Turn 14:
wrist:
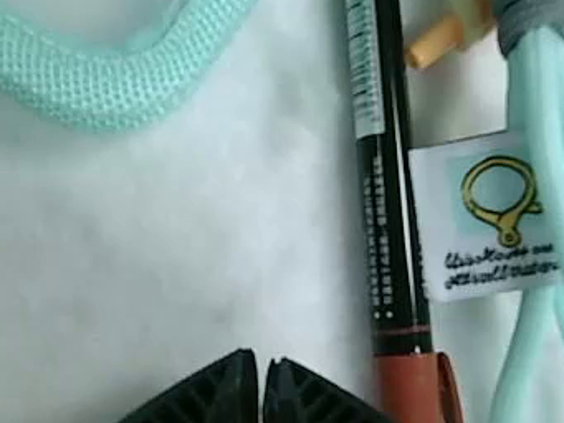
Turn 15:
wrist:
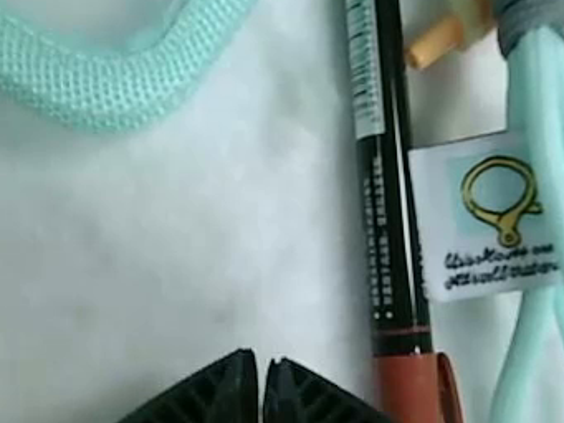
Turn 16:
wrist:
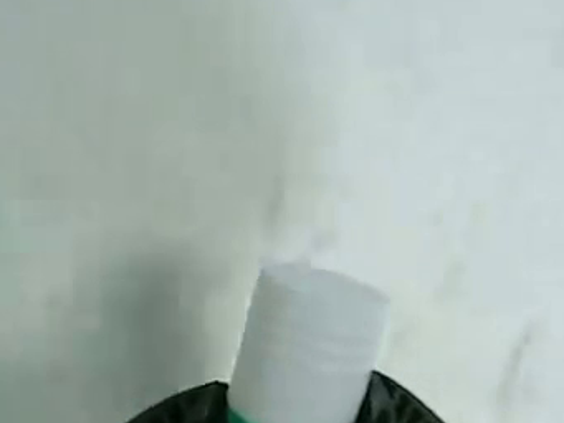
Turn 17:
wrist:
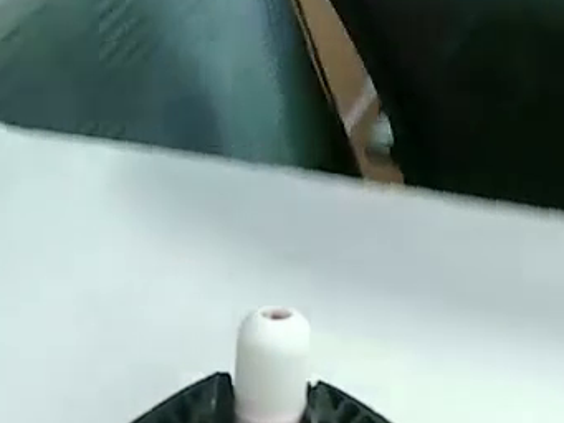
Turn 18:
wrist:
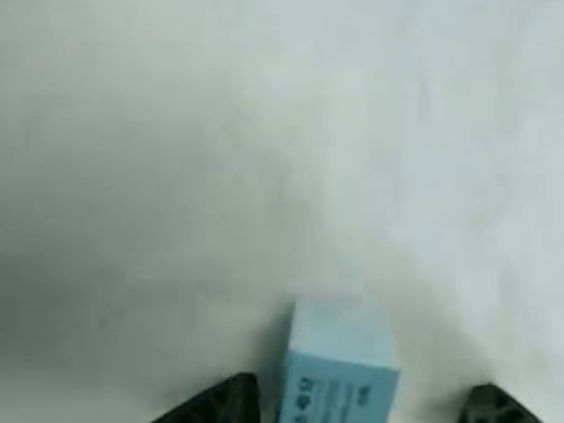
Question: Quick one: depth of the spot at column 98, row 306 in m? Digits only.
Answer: 0.127

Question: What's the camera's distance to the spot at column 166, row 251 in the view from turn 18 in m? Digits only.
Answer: 0.124

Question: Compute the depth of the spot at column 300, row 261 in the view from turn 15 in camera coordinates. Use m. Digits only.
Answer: 0.166

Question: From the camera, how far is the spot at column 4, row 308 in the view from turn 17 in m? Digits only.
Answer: 0.529

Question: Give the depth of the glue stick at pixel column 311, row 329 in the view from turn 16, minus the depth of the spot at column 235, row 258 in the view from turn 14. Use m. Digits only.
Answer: -0.046

